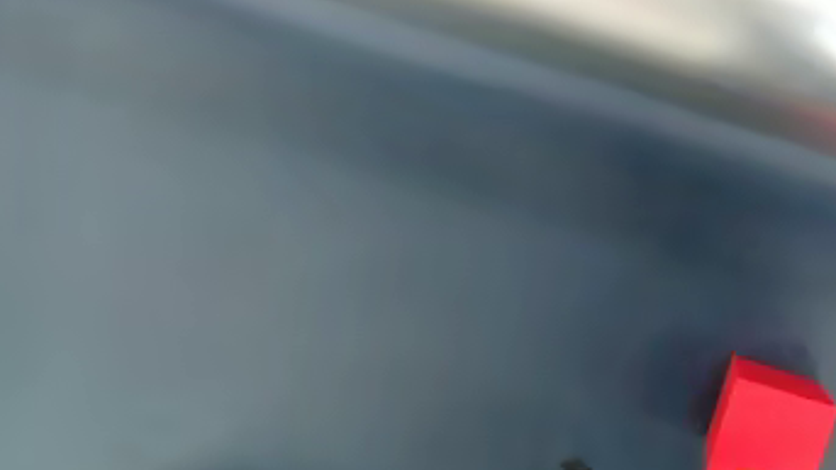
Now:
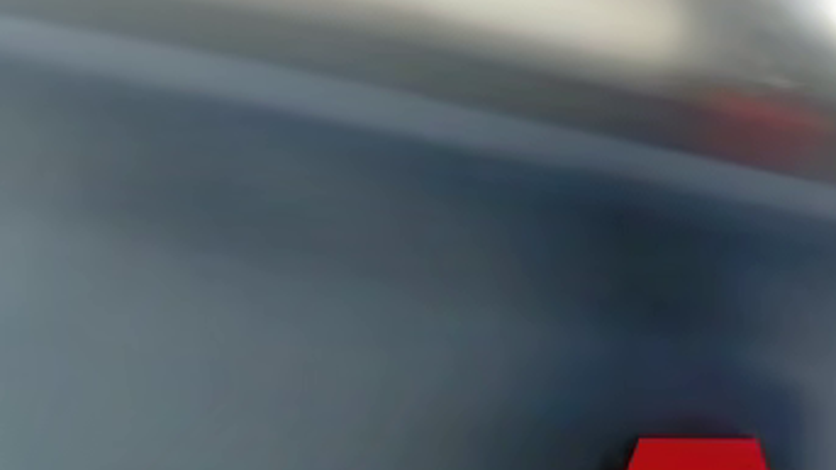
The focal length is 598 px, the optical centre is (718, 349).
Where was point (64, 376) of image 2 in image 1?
[300, 269]
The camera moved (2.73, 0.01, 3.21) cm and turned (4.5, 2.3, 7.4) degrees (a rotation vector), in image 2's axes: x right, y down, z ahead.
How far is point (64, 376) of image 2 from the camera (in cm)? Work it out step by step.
Match in image 1: (300, 269)
Lens distortion: small
Without the rotation = (300, 269) rotated by (-4.5, -2.3, -7.4) degrees = (261, 372)
Parallax in x = 261 - 64 = 197 px
Pixels from centre = 261 - 718 = -457 px
Depth = (focal length · move right - pixels from centre · move ahead) / parallax = (598 · 2.73 - (-457) · 3.21) / 197 = (1632.54 - (-1466.97)) / 197 = 3099.51 / 197 = 15.7 cm
